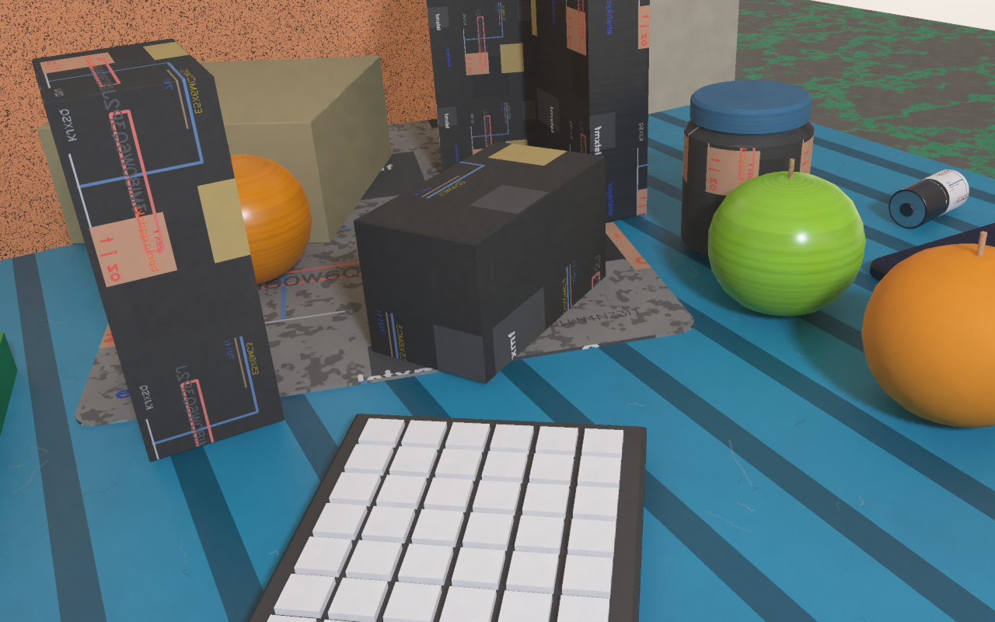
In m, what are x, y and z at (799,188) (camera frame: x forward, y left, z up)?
(0.464, -0.152, 0.062)

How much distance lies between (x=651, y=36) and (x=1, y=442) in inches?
119.62

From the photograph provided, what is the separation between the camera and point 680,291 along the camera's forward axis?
0.530 metres

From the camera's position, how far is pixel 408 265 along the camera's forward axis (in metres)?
0.444

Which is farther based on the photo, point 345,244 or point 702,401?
point 345,244

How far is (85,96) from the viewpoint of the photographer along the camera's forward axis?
341 millimetres

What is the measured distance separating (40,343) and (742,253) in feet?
1.280

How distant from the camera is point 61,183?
0.624 metres

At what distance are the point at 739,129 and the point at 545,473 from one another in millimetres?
252

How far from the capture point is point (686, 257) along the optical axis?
56.9cm

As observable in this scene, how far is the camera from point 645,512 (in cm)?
36.5

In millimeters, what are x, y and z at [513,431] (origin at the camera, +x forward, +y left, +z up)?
(390, -7, -51)

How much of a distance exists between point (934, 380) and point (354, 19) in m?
0.800

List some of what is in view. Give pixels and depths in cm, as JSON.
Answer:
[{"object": "battery", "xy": [928, 199], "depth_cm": 57.2}]

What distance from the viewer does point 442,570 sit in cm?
32.0

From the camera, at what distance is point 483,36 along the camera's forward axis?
2.196 feet

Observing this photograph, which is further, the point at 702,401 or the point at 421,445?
the point at 702,401

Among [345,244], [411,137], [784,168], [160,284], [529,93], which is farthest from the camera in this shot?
[411,137]
